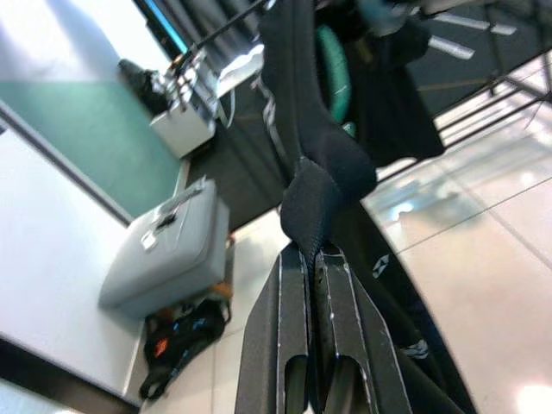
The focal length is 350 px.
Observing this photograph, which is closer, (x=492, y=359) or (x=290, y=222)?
(x=290, y=222)

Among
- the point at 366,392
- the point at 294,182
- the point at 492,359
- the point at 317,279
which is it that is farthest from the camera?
the point at 492,359

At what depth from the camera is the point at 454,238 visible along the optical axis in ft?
3.65

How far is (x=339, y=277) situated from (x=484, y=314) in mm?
1018

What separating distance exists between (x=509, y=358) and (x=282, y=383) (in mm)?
998

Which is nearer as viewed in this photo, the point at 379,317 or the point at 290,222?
the point at 379,317

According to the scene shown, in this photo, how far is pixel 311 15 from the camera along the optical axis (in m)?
0.16

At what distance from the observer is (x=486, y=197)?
115.7 cm

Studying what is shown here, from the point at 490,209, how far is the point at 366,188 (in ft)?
3.92

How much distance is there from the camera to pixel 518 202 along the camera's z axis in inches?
42.95

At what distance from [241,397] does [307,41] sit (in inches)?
5.62

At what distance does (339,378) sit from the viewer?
65mm

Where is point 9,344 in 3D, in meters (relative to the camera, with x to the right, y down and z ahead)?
(-0.759, 0.392, 0.975)

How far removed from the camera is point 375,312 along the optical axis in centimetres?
7.3

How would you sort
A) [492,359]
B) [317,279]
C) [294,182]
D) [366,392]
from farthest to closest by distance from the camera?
[492,359]
[294,182]
[317,279]
[366,392]

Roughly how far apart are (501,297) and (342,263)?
3.404ft

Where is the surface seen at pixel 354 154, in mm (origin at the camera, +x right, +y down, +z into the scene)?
(26, -17, 120)

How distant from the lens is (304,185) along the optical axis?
10.9 cm

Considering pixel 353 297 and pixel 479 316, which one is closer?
pixel 353 297

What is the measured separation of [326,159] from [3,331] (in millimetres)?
1229

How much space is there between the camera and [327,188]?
0.349 ft

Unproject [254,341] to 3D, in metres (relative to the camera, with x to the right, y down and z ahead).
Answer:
(-0.005, 0.027, 0.070)

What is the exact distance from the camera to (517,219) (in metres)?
1.05
